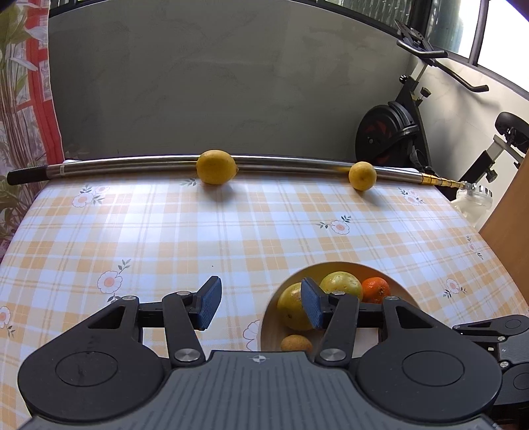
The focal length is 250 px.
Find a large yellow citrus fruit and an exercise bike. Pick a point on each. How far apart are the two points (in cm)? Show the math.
Large yellow citrus fruit: at (215, 166), depth ≈ 36.3 cm
Exercise bike: at (390, 135), depth ≈ 112.3 cm
Offset across the image ≈ 84.7 cm
Depth offset = 112.3 − 36.3 = 76.0 cm
Total distance = √(offset across the image² + depth offset²) = √(84.7² + 76.0²) = 113.8 cm
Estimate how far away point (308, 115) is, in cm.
138.6
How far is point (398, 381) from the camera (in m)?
0.043
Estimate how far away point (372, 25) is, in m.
1.016
